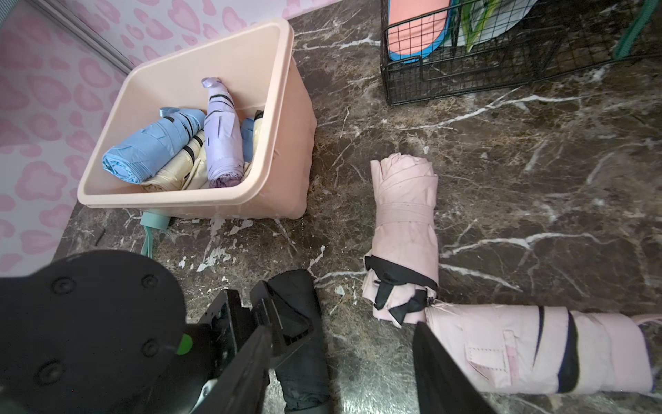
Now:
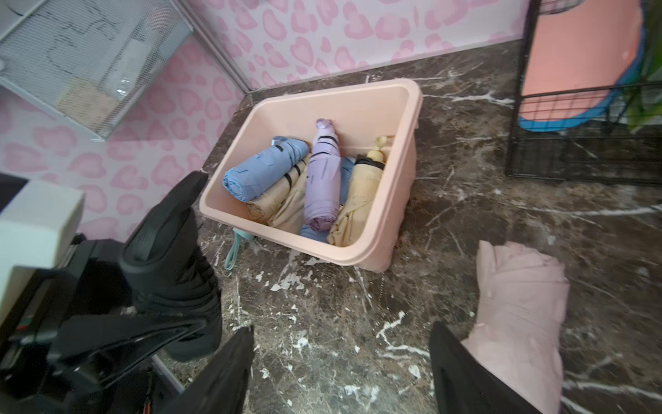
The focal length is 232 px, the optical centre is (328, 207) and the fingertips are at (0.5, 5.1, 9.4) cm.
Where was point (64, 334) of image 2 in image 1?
out of view
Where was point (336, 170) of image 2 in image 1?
[232, 126]
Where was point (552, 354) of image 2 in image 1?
[428, 231]
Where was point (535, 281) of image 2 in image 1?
[410, 178]
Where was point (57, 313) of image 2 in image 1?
out of view
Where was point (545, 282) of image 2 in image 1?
[417, 177]
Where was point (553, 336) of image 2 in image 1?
[427, 217]
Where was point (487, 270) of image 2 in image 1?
[377, 183]
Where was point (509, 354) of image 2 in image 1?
[397, 241]
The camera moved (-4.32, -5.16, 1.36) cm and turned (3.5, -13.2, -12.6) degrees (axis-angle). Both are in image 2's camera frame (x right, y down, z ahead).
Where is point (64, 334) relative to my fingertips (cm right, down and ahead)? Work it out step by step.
Same point in image 1: out of view, so can't triangulate
Depth: about 12.3 cm
Right of the camera: about -14.1 cm
Down from the camera: about 6.3 cm
Offset = (right, down, depth) - fingertips = (-14.1, 6.3, 12.3) - (0.5, 5.1, 9.4) = (-14.6, 1.2, 2.9) cm
Between the fingers? no
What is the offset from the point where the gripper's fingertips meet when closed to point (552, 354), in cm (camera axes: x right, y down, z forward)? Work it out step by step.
Same point in image 1: (428, 231)
Lens distortion: small, but non-square pixels can throw off triangulation
Depth: about 19.5 cm
Right of the camera: about 19.0 cm
Down from the camera: about 11.6 cm
Offset = (right, down, depth) - fingertips = (19.0, 11.6, 19.5) - (0.5, 5.1, 9.4) = (18.5, 6.5, 10.1) cm
Between the fingers? no
